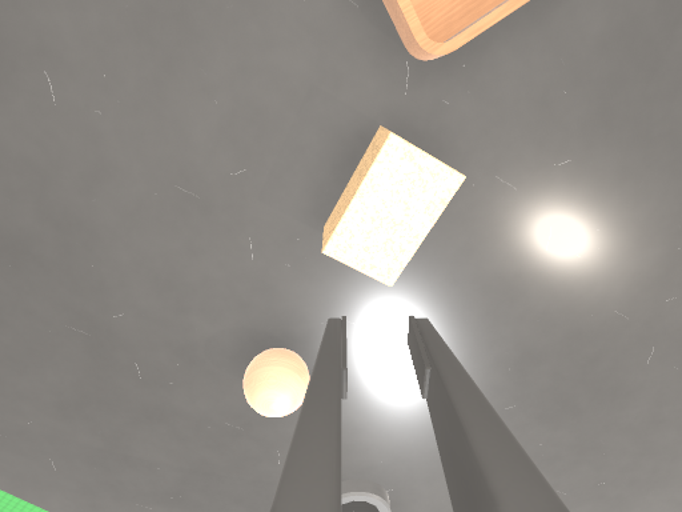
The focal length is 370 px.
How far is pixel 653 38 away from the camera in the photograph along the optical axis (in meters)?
0.286

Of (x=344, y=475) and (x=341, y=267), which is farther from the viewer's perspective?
(x=344, y=475)

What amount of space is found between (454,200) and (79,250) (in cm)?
35.6

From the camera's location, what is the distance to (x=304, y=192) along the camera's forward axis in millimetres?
330

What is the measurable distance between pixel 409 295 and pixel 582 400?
0.260 metres

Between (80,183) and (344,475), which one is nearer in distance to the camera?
(80,183)

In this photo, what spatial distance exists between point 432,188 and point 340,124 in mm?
100

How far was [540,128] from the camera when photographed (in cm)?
31.1

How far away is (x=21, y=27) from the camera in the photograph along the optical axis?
276 millimetres

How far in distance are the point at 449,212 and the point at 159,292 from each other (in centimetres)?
29.5

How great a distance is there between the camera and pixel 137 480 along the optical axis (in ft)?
1.565

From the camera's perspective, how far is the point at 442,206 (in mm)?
271

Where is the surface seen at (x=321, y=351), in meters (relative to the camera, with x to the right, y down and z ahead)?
(-0.005, 0.022, 0.086)

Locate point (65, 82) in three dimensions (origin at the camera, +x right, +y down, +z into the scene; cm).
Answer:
(-21.9, -13.8, 29.2)

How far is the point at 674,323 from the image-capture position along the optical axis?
1.287ft

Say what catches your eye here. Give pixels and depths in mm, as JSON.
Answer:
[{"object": "box", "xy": [388, 207], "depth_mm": 271}, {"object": "ball", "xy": [276, 382], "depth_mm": 341}]

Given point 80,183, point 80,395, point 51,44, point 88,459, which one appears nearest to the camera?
point 51,44

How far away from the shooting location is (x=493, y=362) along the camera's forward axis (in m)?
0.409
